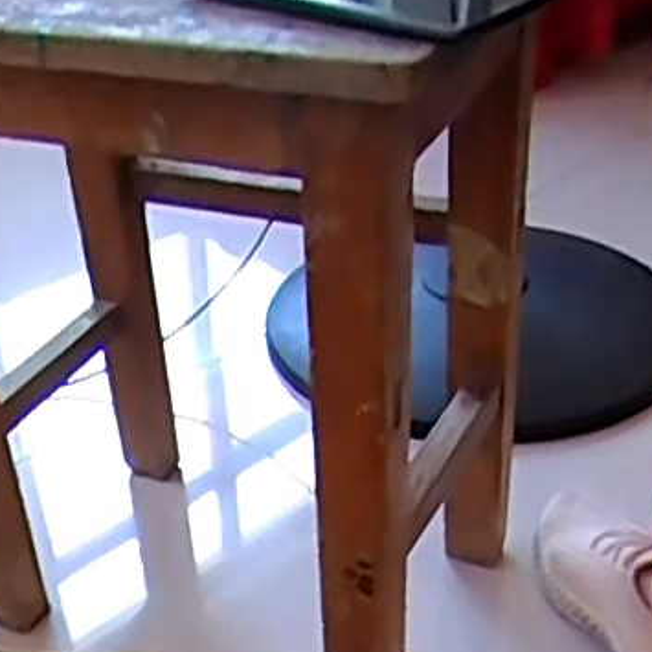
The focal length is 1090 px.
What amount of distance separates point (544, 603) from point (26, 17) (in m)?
0.533

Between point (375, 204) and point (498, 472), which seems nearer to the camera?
point (375, 204)

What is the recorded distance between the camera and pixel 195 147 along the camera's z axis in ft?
1.589

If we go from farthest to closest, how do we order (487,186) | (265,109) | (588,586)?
(588,586)
(487,186)
(265,109)

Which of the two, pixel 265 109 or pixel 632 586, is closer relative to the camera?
pixel 265 109

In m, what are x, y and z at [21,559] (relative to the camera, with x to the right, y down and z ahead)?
(-0.215, 0.164, 0.747)

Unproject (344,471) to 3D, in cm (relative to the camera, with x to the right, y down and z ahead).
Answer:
(0.9, 7.3, 54.6)

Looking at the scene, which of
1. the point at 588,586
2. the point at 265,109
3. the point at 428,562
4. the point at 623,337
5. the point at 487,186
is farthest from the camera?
the point at 623,337

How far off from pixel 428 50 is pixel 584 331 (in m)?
0.758

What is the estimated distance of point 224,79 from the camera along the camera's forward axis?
0.447m

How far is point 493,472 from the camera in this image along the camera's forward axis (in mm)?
778

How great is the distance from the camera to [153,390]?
88.2 centimetres

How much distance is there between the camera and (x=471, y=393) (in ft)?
2.347

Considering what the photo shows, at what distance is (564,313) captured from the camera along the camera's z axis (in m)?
1.145

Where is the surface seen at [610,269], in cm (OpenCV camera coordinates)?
(29.7, -5.8, 116.1)

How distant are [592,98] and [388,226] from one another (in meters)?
1.386

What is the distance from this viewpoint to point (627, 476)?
110.2 cm

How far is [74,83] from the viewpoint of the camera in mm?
492

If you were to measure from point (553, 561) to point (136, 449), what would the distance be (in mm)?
353

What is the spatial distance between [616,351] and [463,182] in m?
0.526

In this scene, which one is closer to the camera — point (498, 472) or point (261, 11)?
point (261, 11)

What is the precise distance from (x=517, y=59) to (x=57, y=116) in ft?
0.820

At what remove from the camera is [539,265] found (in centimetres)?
114.4
